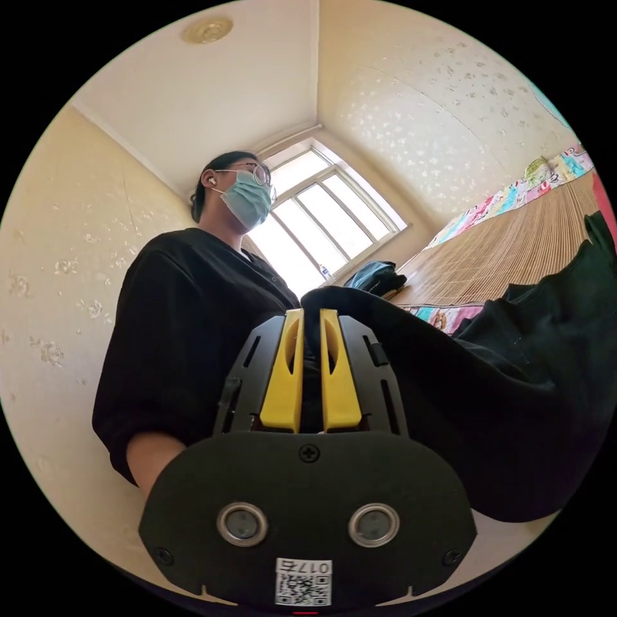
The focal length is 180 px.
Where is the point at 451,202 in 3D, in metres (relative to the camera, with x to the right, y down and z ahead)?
(1.857, -1.478, 1.644)

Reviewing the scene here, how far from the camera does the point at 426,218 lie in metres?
2.270

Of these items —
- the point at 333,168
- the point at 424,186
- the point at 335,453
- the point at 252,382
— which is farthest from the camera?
the point at 333,168

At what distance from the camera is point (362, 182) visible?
8.068 ft

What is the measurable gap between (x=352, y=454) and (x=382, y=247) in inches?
111.09

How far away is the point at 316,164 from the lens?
262.4 centimetres

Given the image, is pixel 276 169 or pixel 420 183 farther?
pixel 276 169

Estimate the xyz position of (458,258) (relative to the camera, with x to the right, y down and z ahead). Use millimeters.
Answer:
(843, -323, 786)

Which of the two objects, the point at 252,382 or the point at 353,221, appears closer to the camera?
the point at 252,382

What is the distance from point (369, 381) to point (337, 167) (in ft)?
12.071

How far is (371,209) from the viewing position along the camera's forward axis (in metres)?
2.635

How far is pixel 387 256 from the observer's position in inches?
95.81

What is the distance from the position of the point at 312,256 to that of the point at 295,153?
6.955 feet

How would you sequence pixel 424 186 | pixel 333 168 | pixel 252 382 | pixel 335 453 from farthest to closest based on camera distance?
1. pixel 333 168
2. pixel 424 186
3. pixel 252 382
4. pixel 335 453

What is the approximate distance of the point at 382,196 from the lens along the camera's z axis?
2.382 meters

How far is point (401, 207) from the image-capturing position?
236.7 centimetres

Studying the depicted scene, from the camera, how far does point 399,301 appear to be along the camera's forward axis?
97.5cm

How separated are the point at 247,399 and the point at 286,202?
10.637 ft

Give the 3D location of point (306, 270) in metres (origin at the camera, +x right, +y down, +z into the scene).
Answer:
(-0.052, -0.675, 2.658)

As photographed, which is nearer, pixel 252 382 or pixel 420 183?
pixel 252 382

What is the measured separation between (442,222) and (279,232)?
2.527m

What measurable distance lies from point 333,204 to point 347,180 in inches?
22.82

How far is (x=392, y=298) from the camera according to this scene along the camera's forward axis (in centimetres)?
111.8
